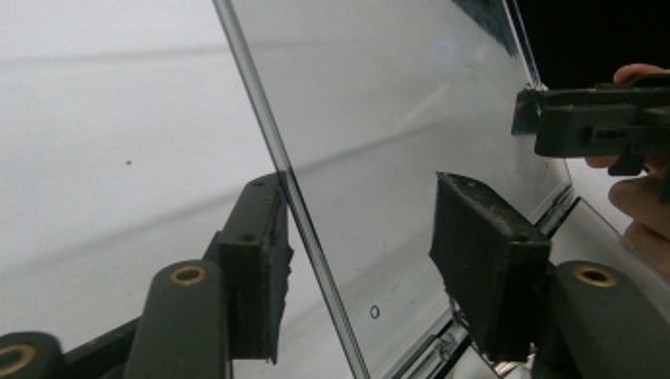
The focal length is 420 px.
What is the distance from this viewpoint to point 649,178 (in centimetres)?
24.7

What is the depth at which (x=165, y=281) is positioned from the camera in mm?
72

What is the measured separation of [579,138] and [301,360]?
0.509 feet

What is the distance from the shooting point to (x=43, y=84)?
167 mm

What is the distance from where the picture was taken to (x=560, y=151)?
0.640 feet

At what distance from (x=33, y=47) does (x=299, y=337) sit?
0.166 m

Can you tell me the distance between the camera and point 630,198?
25.2 centimetres

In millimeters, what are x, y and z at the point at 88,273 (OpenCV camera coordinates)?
(-78, 26, 128)

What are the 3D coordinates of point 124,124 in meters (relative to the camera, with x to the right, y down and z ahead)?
(-0.088, -0.027, 0.173)

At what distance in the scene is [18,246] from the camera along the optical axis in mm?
123

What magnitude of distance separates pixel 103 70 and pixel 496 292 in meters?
0.189

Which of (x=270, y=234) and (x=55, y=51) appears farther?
(x=55, y=51)

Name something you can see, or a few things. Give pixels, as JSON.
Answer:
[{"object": "lid", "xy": [394, 115]}]

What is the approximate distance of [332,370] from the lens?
0.478 ft

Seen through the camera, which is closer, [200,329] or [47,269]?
[200,329]

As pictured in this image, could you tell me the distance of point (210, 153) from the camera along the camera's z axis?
0.605 feet

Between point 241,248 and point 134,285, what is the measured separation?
0.077 meters

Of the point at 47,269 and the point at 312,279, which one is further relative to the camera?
the point at 312,279
